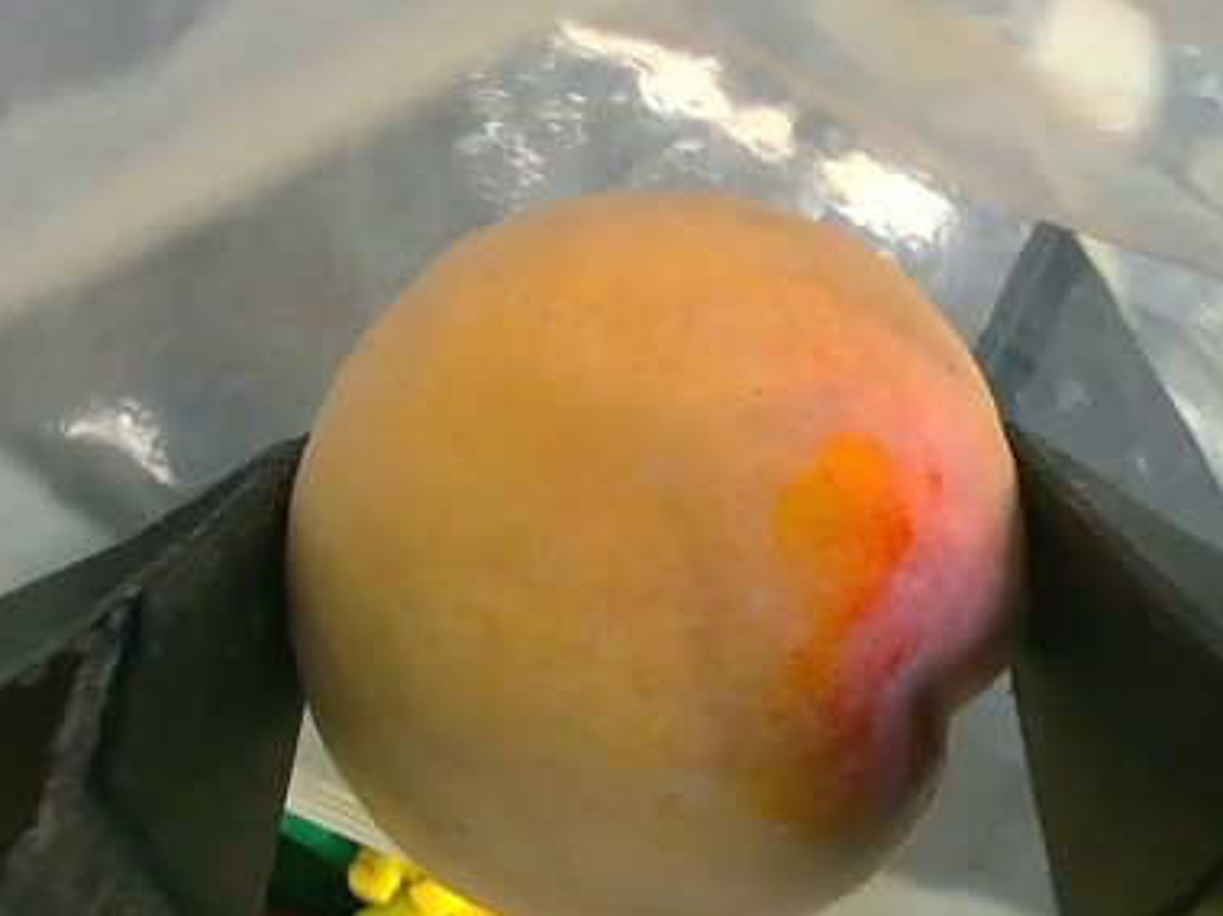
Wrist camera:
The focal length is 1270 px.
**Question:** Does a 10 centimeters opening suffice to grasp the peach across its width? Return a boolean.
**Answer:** True

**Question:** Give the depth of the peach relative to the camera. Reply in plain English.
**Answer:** 10.4 centimeters from the camera.

